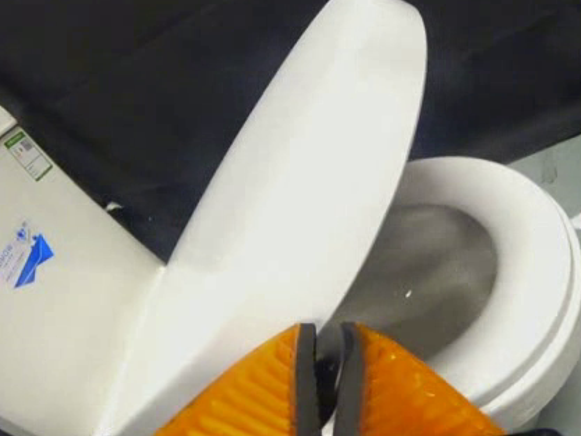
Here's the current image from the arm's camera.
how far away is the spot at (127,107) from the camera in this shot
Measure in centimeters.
104.1
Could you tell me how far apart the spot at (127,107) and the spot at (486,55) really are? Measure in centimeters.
85.6
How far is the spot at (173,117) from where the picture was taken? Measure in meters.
1.053
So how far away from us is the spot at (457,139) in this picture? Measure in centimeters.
101.7
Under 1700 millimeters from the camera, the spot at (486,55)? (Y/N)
Y
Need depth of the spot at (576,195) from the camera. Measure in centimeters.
75.7
